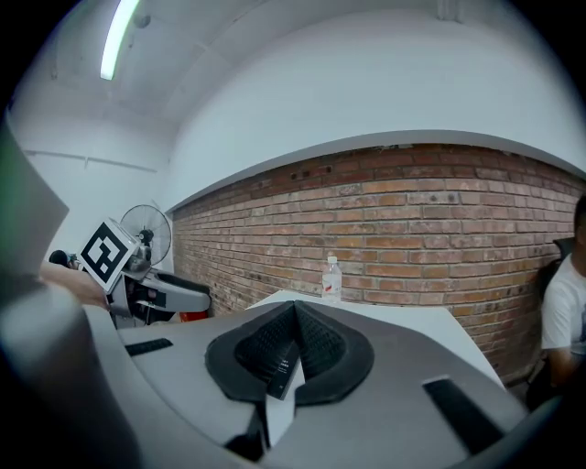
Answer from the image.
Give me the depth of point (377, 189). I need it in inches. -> 20.7
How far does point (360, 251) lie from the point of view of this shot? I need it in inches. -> 22.1
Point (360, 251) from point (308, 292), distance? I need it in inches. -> 13.1
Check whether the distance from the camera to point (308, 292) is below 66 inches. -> yes
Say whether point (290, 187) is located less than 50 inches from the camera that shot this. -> yes
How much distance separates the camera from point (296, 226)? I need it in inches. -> 28.4
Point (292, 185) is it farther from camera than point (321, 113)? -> yes
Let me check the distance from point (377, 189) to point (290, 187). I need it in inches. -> 17.3
